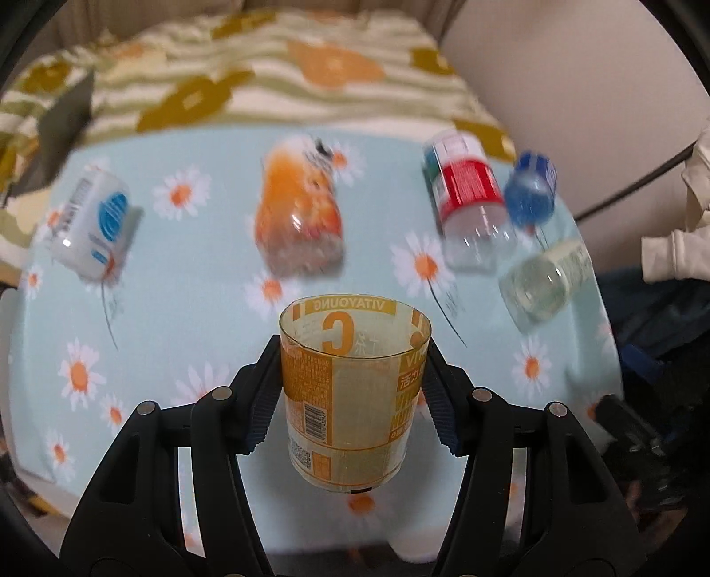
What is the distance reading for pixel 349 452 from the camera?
8.6 centimetres

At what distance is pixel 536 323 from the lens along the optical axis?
0.242 m

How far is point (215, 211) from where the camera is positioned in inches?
8.25

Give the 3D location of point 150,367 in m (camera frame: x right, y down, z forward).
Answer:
(-0.151, 0.072, 0.154)

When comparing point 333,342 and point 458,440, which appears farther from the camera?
point 333,342

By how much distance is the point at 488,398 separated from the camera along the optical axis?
0.072m

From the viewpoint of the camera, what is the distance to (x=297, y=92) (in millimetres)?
530

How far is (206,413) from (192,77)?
84.6 cm

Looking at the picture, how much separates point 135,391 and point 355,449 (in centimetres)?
17.7

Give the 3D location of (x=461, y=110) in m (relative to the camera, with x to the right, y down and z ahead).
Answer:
(0.281, -0.416, 0.578)

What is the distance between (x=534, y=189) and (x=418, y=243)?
0.152 metres

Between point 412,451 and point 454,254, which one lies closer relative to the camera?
point 412,451

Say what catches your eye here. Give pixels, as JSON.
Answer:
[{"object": "yellow see-through cup", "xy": [351, 391]}]

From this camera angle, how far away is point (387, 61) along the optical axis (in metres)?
0.691

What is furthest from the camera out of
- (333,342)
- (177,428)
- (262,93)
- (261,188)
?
(262,93)

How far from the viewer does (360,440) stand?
8.5cm

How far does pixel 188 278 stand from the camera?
185 mm

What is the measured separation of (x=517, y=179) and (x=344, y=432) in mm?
295
